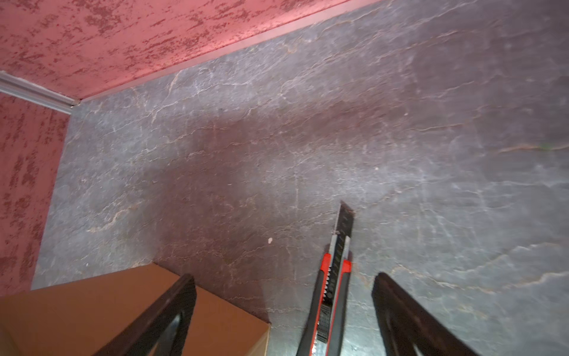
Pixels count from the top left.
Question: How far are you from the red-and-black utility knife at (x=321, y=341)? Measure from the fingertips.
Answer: 15.7 cm.

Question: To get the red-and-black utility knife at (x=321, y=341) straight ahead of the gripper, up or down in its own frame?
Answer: Down.

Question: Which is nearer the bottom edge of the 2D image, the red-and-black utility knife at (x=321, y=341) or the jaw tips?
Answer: The red-and-black utility knife at (x=321, y=341).

